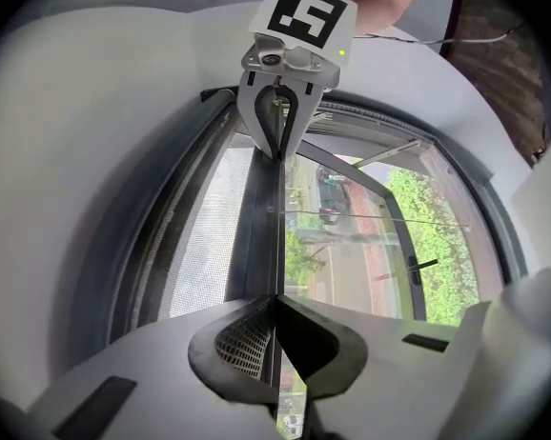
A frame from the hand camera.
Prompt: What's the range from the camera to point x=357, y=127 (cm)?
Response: 40.0

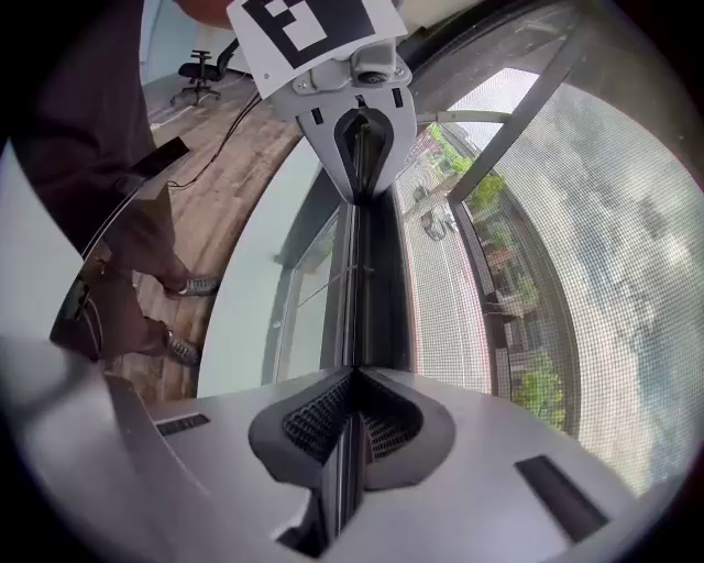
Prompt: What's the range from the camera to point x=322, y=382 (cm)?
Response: 8.0

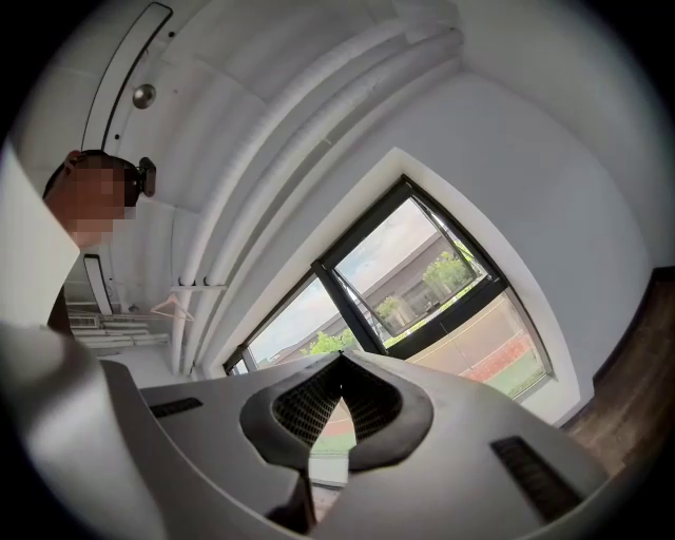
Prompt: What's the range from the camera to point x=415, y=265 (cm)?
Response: 102.5

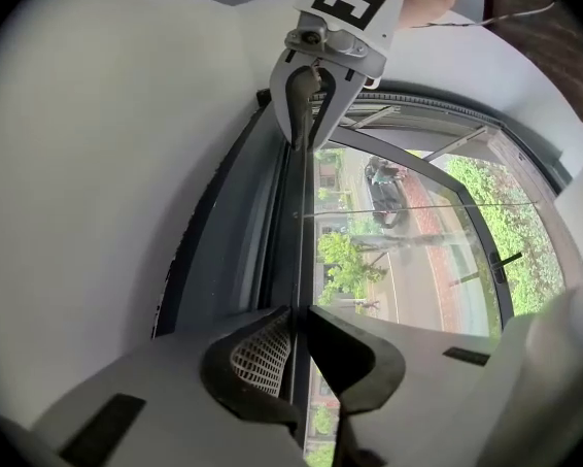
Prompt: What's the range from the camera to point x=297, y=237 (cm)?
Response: 12.9

